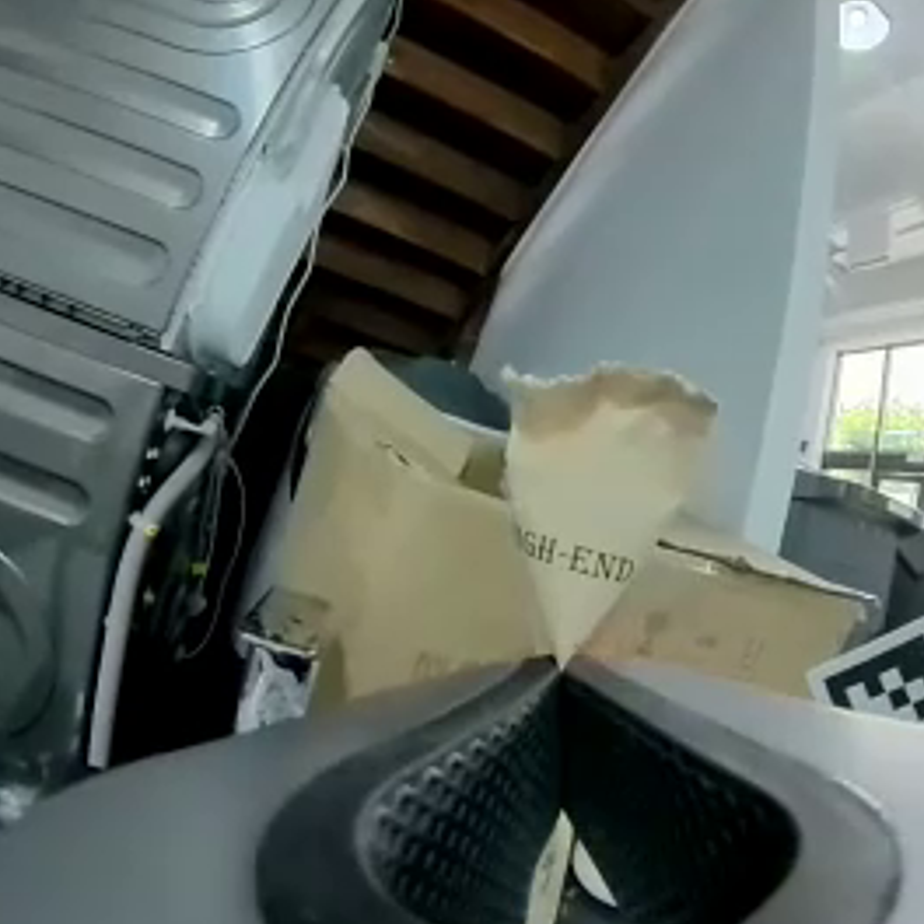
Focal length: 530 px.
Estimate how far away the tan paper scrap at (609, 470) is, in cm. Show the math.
Actual size ≈ 5.2 cm
Edge pixels: (609, 365), (609, 610)
Apparent size = 610 - 365 = 245 px
Depth = focal length · actual size / apparent size = 530 · 5.2 / 245 = 11.2 cm
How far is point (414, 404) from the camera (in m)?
0.832
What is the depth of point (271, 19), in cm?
53.3
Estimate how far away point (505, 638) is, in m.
0.368
